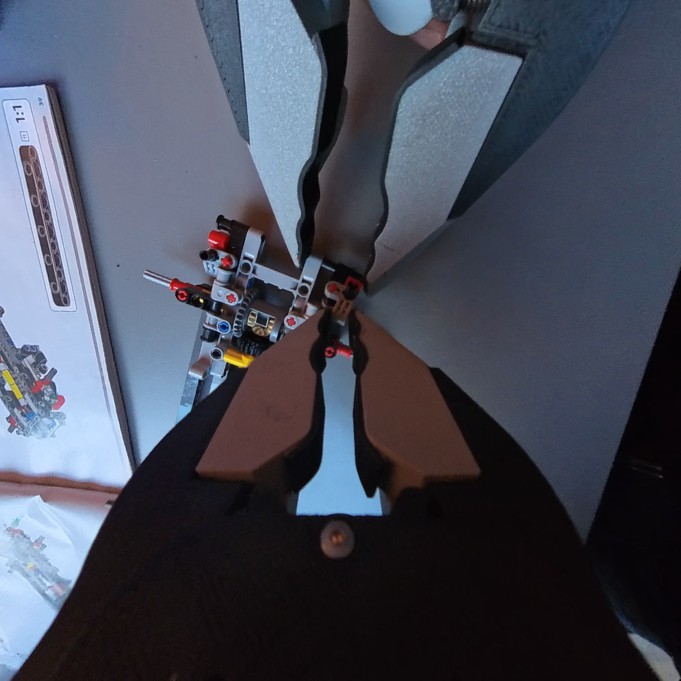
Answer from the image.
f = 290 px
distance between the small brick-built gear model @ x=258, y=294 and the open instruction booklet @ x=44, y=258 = 136 millimeters
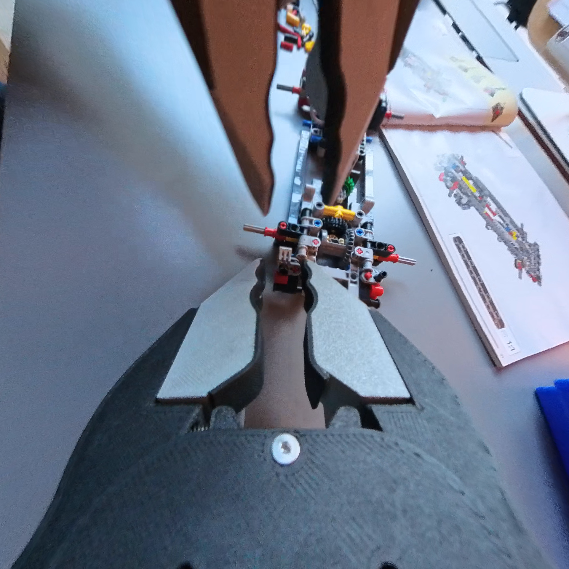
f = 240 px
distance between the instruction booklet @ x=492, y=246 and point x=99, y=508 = 311 millimeters
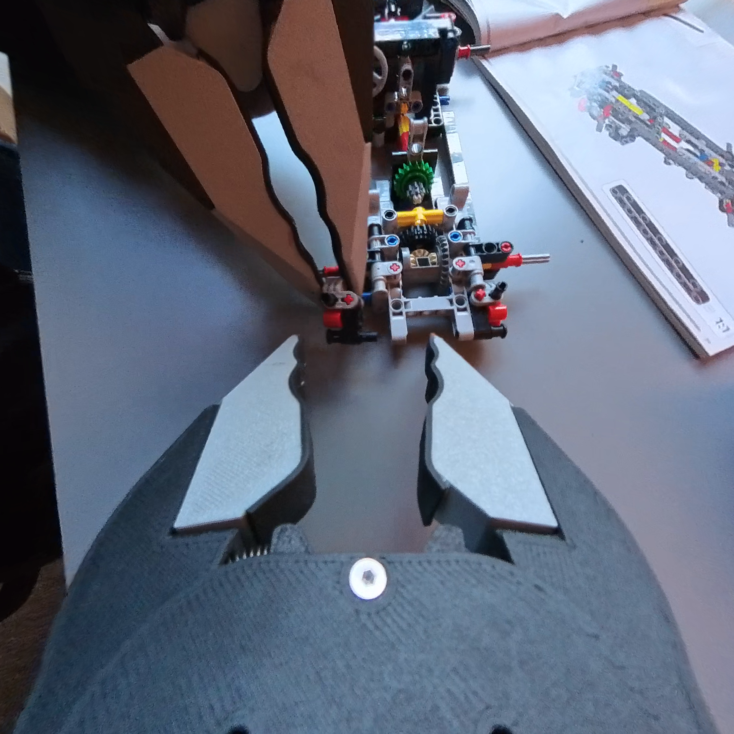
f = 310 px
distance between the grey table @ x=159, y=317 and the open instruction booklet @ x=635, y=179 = 305 millimeters
